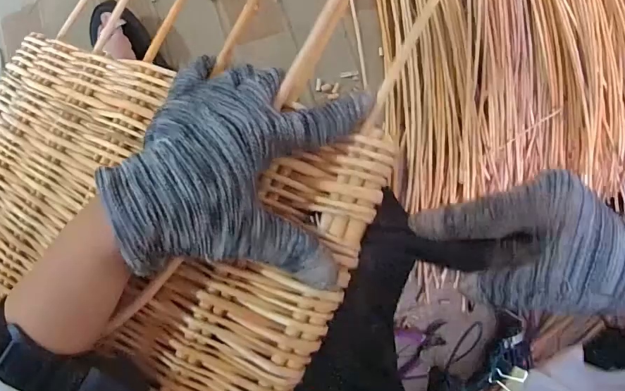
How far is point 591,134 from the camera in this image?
56.7 cm

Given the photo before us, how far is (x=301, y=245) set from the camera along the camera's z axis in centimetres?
21.5

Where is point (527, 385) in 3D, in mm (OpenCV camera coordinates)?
(194, 169, 324)

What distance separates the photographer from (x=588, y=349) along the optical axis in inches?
10.48

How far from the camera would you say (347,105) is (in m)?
0.231

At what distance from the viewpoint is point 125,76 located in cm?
28.4

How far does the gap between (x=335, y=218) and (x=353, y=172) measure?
27mm

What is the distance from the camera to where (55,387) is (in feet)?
0.635

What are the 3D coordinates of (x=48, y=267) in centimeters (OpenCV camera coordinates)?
(-14.2, 4.3, 20.3)

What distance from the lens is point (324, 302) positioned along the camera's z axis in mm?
231

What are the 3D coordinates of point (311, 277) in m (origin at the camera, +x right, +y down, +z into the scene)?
(0.000, 0.041, 0.215)

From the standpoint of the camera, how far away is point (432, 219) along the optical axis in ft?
0.732

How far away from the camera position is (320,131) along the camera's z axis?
0.223 m
